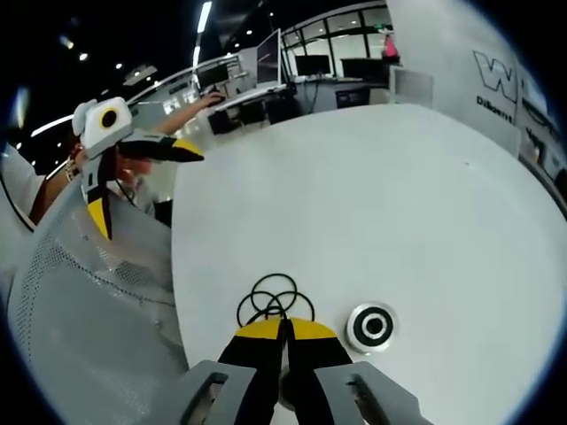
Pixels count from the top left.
which nearer the surface at (291, 255) or the surface at (267, 173): The surface at (291, 255)
which nearer the surface at (217, 127) or the surface at (246, 135): The surface at (246, 135)
which nearer the surface at (392, 134) or the surface at (210, 317): The surface at (210, 317)
the surface at (346, 246) camera distance: 19 centimeters
